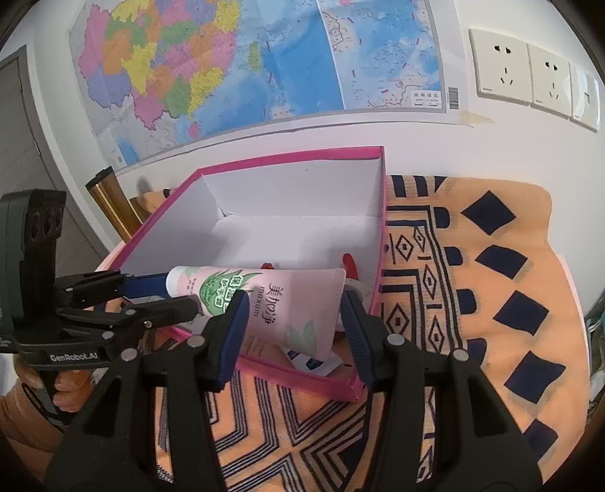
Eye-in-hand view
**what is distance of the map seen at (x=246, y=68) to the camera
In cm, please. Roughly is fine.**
Around 26cm.

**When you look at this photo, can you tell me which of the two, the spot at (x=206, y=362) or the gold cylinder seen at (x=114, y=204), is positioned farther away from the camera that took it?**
The gold cylinder seen at (x=114, y=204).

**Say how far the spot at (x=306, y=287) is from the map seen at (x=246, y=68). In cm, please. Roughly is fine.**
Around 31cm.

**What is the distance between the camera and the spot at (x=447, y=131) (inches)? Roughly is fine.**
Around 9in.

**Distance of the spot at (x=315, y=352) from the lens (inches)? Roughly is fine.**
Around 4in.

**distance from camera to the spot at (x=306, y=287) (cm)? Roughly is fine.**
Around 12cm.

